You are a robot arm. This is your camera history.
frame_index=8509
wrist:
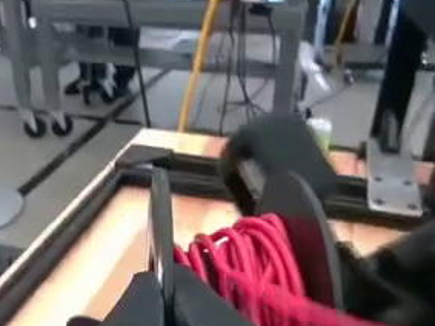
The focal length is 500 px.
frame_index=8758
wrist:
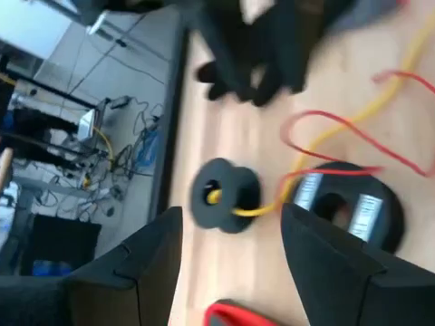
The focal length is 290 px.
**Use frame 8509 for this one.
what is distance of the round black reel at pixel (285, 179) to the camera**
Close to 0.16 m.

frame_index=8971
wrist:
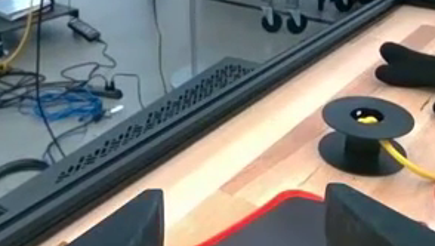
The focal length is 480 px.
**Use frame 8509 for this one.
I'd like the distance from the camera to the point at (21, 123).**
Roughly 2.73 m.

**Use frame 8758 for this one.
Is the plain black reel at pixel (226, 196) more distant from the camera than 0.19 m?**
Yes

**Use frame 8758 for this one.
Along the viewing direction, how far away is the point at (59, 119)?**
I'd say 2.87 m.

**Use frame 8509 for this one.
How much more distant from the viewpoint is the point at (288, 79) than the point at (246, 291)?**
Roughly 2.03 m.

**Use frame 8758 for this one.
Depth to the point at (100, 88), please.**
Somewhere near 3.33 m.

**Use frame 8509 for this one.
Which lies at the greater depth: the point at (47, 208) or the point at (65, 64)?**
Looks like the point at (65, 64).

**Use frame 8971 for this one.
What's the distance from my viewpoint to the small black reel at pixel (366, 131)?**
Somewhere near 0.35 m.

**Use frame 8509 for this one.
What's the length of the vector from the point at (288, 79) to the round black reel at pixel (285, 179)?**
I'd say 2.04 m.

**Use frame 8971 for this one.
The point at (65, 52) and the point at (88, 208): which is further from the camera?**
Farther: the point at (65, 52)

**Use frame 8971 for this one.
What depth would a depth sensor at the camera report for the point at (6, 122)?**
I'd say 1.93 m.

